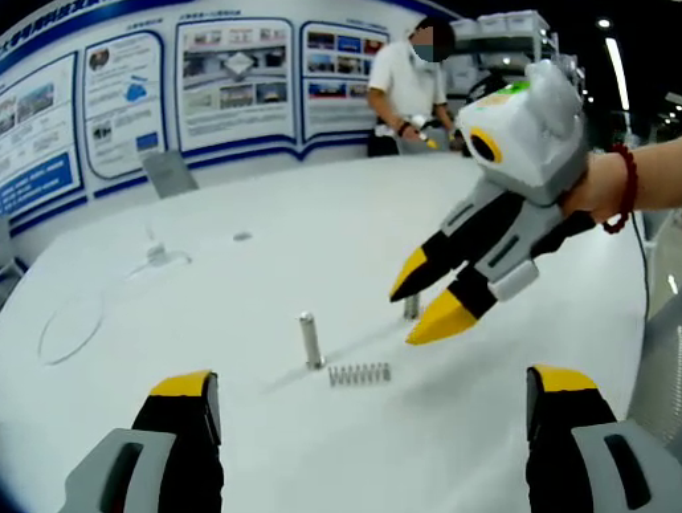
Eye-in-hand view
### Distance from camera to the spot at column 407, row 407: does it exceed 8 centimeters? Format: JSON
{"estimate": true}

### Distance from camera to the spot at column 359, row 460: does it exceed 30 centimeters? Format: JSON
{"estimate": false}

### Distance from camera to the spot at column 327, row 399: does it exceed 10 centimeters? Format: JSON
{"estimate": true}

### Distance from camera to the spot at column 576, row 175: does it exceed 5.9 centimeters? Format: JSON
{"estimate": true}

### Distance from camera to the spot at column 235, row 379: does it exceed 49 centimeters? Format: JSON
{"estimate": false}

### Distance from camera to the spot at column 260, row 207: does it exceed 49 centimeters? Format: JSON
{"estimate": true}

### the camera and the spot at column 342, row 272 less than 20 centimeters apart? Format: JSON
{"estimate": false}

